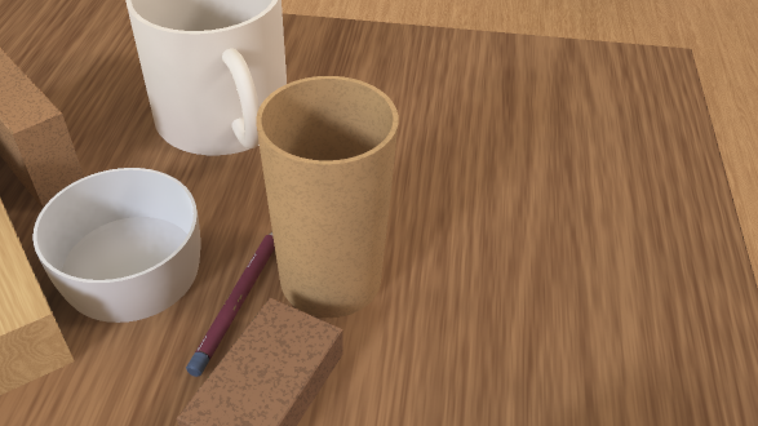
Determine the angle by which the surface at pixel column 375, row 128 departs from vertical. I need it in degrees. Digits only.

2

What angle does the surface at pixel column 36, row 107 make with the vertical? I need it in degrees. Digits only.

90

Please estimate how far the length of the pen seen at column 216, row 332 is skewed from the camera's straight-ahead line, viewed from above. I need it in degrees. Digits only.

16

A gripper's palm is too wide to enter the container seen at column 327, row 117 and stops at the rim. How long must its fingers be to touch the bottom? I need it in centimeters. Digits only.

10.6

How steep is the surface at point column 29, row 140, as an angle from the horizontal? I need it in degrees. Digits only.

90

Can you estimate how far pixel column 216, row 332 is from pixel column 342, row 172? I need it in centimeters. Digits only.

11.5

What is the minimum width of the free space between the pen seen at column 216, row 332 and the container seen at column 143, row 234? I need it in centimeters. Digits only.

2.3

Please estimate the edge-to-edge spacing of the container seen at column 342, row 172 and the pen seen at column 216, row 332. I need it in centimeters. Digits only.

0.8

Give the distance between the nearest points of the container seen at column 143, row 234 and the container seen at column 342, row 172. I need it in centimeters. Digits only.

4.0

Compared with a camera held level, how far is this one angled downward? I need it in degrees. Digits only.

45

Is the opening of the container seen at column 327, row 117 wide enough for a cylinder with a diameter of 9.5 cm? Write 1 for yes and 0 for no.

0

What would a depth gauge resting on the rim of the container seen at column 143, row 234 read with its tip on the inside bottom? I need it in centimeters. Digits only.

3.3

